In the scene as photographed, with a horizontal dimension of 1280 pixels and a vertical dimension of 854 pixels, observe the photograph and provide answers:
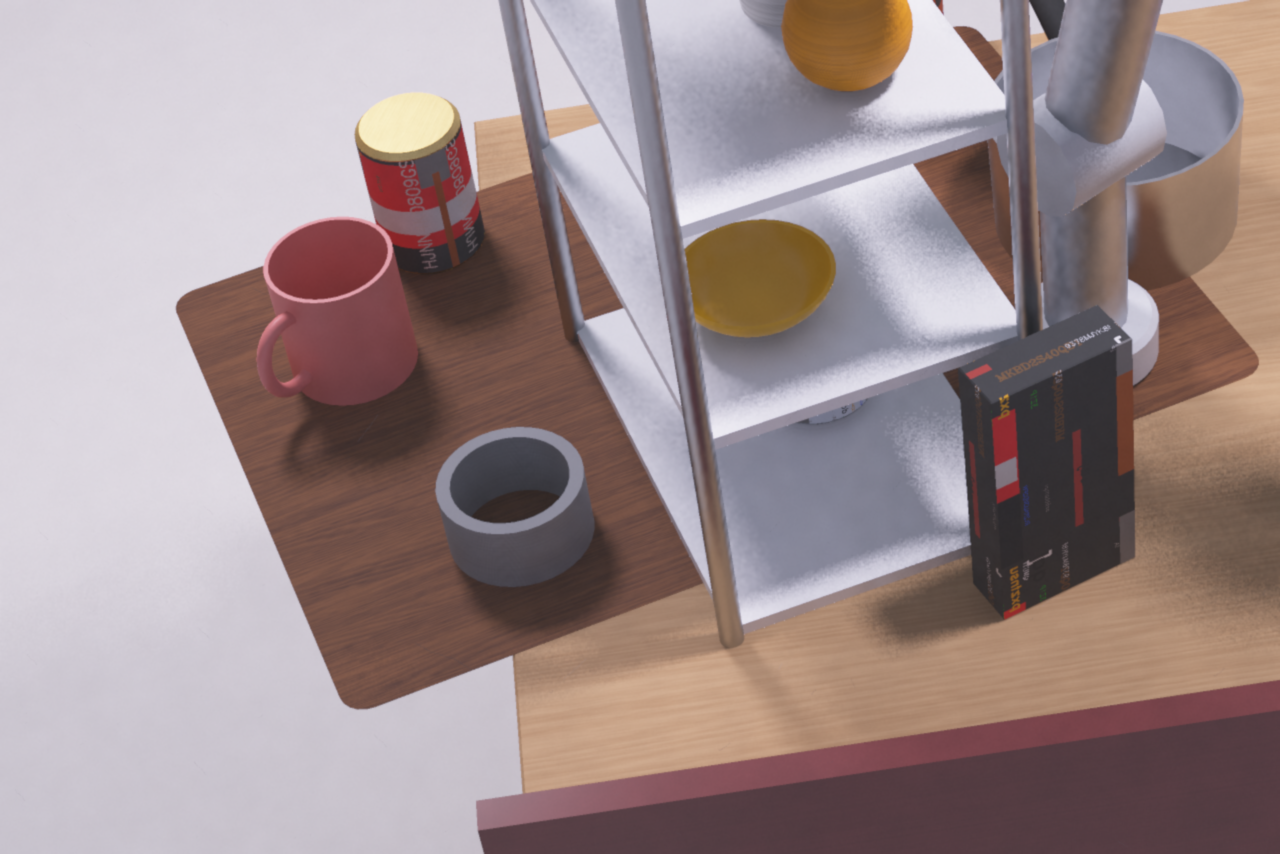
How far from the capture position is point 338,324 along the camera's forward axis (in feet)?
6.21

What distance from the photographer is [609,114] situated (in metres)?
1.60

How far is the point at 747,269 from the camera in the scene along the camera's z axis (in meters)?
1.73

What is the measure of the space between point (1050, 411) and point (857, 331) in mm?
126

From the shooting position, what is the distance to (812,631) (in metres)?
1.74

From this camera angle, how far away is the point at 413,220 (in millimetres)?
1991

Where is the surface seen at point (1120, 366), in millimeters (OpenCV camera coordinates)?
(273, -34, 1638)

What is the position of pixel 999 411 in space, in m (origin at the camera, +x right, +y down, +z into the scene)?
(0.201, -0.009, 1.613)

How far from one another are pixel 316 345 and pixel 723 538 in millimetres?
368

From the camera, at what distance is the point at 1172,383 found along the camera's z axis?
1.86 m

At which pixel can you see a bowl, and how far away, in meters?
(758,276), 1.723 meters

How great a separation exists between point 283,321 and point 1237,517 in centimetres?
62.4

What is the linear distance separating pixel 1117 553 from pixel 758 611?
8.64 inches

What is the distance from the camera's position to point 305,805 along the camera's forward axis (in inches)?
98.32

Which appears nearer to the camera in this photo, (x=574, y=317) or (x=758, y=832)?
(x=758, y=832)

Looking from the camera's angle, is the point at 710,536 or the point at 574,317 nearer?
the point at 710,536

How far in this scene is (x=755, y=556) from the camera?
1782 millimetres
